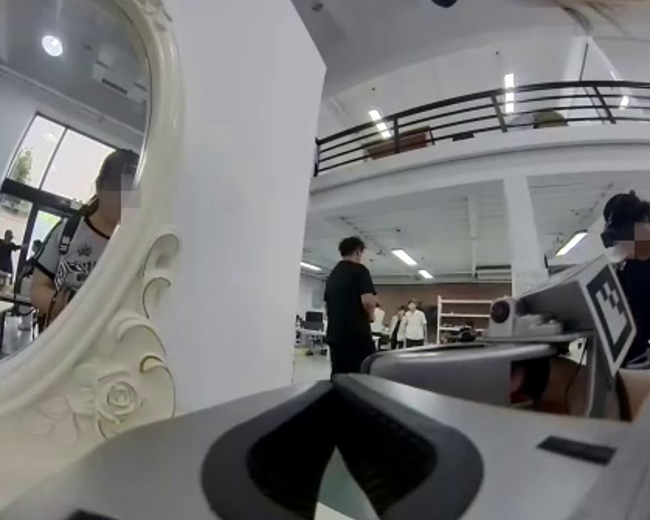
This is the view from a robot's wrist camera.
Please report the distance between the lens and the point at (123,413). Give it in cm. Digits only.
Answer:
19.7
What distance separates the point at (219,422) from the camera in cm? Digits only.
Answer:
6.4
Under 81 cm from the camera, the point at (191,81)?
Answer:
yes
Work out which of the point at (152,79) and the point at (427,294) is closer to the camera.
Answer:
point at (152,79)
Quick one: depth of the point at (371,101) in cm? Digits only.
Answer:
318.8
